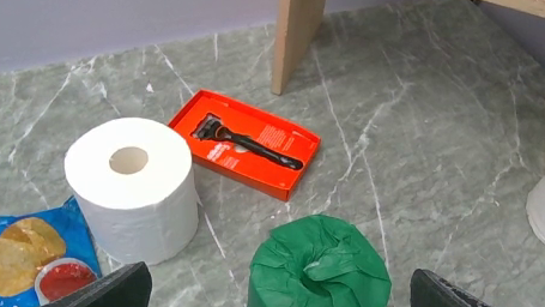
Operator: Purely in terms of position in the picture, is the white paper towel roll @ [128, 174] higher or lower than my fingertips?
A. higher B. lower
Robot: A.
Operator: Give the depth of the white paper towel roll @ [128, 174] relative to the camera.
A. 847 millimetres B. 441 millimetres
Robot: B.
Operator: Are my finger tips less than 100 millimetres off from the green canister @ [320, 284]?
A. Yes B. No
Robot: B.
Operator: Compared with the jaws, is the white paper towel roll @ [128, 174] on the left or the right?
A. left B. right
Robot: A.
